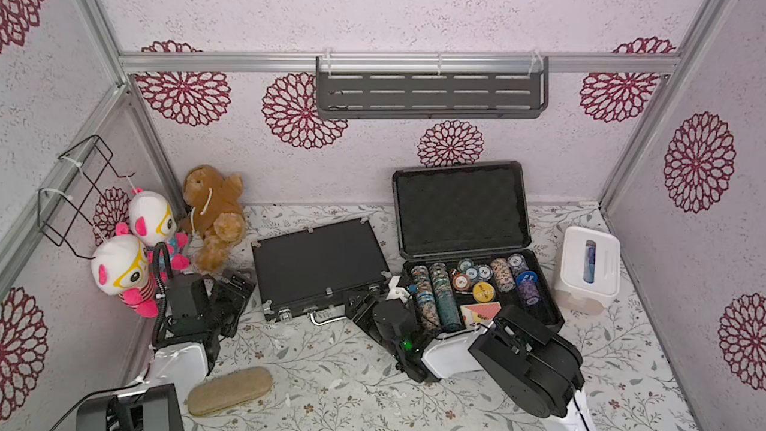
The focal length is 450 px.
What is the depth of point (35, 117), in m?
0.741
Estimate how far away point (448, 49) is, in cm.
94.8
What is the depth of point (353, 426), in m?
0.864
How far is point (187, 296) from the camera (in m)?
0.699
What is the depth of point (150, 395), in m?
0.481
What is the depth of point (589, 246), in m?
1.059
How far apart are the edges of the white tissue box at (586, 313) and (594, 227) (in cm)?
21.2
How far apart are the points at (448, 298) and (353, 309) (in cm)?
22.5
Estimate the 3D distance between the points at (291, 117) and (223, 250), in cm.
35.9
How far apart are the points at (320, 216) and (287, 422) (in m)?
0.553
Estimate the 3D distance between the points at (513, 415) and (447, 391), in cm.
13.4
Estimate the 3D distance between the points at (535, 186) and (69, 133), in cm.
109.7
